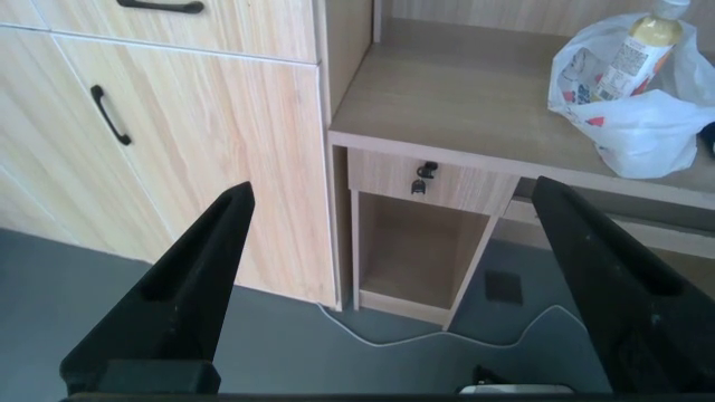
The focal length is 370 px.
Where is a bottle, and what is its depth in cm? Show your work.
Pixel: (656, 29)
Edges: (625, 40), (661, 64)
Apparent size = sqrt((661 - 625)^2 + (64 - 40)^2) = 43 px
Actual size ≈ 6.1 cm
Distance = focal length * actual size / apparent size = 370 * 6.1 / 43 = 52.5 cm
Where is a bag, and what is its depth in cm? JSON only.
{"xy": [641, 127], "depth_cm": 45.7}
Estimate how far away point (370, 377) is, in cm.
89.5
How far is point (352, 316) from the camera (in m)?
0.987
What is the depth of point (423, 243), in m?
1.006
